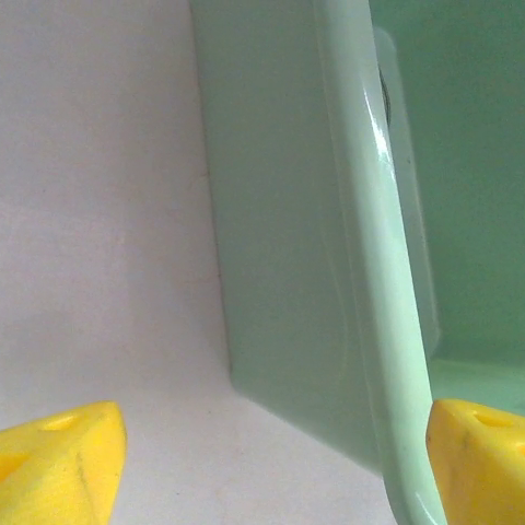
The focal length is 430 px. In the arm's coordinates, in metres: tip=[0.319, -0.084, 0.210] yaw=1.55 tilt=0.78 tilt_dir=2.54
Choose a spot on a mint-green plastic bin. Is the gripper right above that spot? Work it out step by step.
Mint-green plastic bin: pixel (412, 155)
Where the gripper would land: (124, 371)
Offset right in the image ~ 0.245 m
Offset up in the image ~ 0.183 m
Image right, in the arm's axes = (cos(yaw), sin(yaw)) = (cos(1.55), sin(1.55)) = (0.021, 1.000)
Image up, in the arm's axes = (-sin(yaw), cos(yaw)) = (-1.000, 0.021)
Move = offset right * image right + offset up * image up = 0.245 * (0.021, 1.000) + 0.183 * (-1.000, 0.021) = (-0.178, 0.249) m
Target = tip + move = (0.319, -0.084) + (-0.178, 0.249) = (0.141, 0.165) m
Length of the move = sqrt((-0.178)**2 + 0.249**2) = 0.306 m
Lined up (within 0.02 m)? 0.306 >= 0.02, so no
